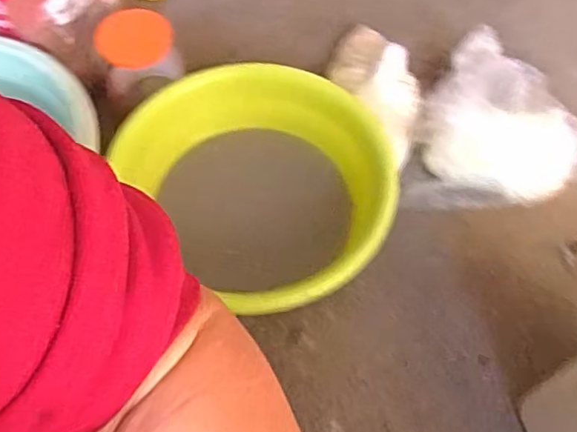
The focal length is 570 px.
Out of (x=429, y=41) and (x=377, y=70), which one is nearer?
(x=377, y=70)

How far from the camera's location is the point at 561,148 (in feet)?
2.374

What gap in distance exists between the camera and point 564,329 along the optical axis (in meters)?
0.712

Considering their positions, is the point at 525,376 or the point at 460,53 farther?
the point at 460,53

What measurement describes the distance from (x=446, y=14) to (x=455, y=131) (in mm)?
363

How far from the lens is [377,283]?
737 millimetres

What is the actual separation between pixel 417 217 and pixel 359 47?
11.15 inches

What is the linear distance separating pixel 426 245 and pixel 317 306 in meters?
0.174

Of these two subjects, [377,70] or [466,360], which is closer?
[466,360]

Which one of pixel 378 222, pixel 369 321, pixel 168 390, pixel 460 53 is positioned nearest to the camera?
pixel 168 390

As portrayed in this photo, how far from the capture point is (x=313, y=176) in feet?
2.646

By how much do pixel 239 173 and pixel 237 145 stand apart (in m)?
0.040

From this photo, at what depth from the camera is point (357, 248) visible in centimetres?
63.2

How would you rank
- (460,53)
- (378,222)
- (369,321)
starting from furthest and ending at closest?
(460,53), (369,321), (378,222)

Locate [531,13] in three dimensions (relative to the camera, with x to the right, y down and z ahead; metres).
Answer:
(0.407, -0.339, 0.963)

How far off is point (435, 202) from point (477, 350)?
0.196 m

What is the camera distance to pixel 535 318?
2.366 feet

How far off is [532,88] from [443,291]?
0.942ft

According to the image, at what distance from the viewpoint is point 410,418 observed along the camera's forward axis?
0.659 meters

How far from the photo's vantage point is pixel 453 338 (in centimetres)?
71.4

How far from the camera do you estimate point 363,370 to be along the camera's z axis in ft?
2.244

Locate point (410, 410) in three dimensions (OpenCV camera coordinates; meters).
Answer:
(0.142, 0.227, 0.664)

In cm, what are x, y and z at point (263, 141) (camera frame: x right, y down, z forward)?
(-3.5, -10.6, 81.8)
